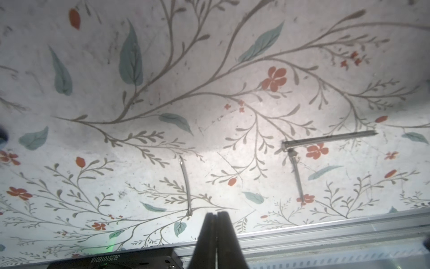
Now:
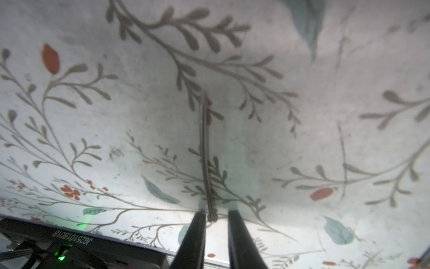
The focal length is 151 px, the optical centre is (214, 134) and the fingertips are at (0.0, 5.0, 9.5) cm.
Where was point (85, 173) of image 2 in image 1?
[106, 210]
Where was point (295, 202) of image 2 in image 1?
[223, 189]
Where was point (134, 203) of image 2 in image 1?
[140, 219]
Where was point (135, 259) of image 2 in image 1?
[153, 257]
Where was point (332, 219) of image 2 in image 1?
[246, 191]
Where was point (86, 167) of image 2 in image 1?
[106, 207]
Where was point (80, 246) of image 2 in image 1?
[112, 262]
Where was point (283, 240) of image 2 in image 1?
[231, 212]
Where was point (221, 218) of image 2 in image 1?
[193, 210]
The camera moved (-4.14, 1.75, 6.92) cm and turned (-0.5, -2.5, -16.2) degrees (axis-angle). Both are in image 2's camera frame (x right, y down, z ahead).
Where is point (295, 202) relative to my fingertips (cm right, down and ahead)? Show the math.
In image 1: (223, 189)
Lens distortion: small
With the camera's turn undone = (223, 189) rotated by (0.5, 2.5, 16.2) degrees = (214, 189)
Shift in x = 214 - 295 = -81 px
Pixels from centre = 214 - 214 = 0 px
Depth = (focal length * move right - pixels from centre * move ahead) / shift = (151 * (-4.14) - 0 * 6.92) / (-81) = (-625.14 - 0) / (-81) = -625.14 / (-81) = 7.7 cm
Right of the camera: about 4.1 cm
Down from the camera: about 3.3 cm
Offset = (right, down, depth) - fingertips = (4.1, 3.3, 7.7) - (0.0, 5.0, 9.5) = (4.1, -1.7, -1.8) cm
Between the fingers? no
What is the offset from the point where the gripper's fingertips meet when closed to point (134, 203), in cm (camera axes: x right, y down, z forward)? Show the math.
In image 1: (140, 219)
Lens distortion: small, but non-square pixels can throw off triangulation
Depth: about 10.6 cm
Right of the camera: about -5.6 cm
Down from the camera: about 4.5 cm
Offset = (right, down, depth) - fingertips = (-5.6, 4.5, 10.6) - (0.0, 5.0, 9.5) = (-5.6, -0.5, 1.1) cm
Between the fingers? no
